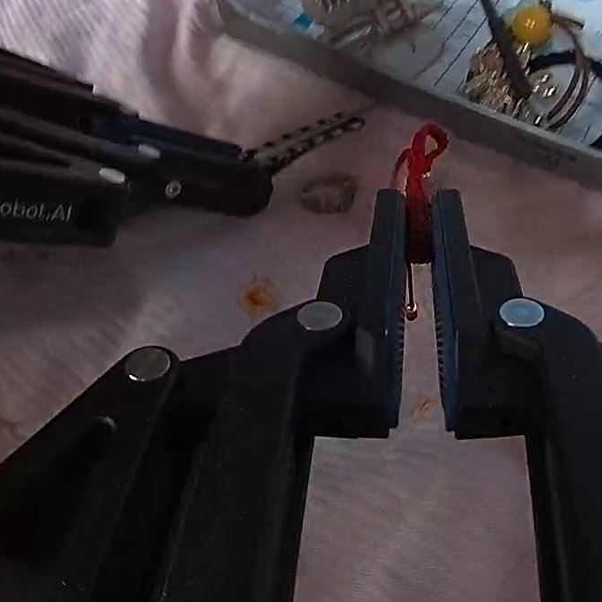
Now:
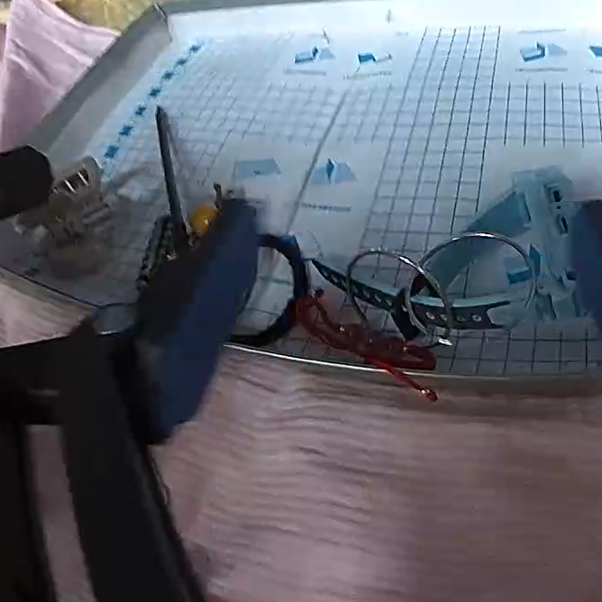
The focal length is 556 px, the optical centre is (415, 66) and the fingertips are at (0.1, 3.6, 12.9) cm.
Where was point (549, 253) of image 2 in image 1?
out of view
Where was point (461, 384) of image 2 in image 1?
out of view
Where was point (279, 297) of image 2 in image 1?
[594, 120]
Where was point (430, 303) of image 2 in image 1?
out of view
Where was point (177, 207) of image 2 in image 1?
[489, 3]
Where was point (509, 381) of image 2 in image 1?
out of view
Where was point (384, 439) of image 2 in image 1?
out of view
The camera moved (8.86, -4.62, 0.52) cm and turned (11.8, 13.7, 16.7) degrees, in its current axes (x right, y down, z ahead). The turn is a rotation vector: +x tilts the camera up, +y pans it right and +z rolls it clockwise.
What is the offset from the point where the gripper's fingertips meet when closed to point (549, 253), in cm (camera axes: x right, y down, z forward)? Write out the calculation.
In image 1: out of view, so can't triangulate
Estimated depth ≈ 17.4 cm
Right of the camera ≈ 4.5 cm
Down from the camera ≈ 6.2 cm
Offset = (right, down, depth) - fingertips = (4.5, 6.2, 17.4) - (0.1, 3.6, 12.9) = (4.4, 2.6, 4.5) cm
Between the fingers? no
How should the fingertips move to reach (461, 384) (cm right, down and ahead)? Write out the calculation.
In image 1: out of view, so can't triangulate
Estimated depth ≈ 16.1 cm
Right of the camera ≈ 1.5 cm
Down from the camera ≈ 10.5 cm
Offset = (right, down, depth) - fingertips = (1.5, 10.5, 16.1) - (0.1, 3.6, 12.9) = (1.4, 6.9, 3.2) cm
Between the fingers? no
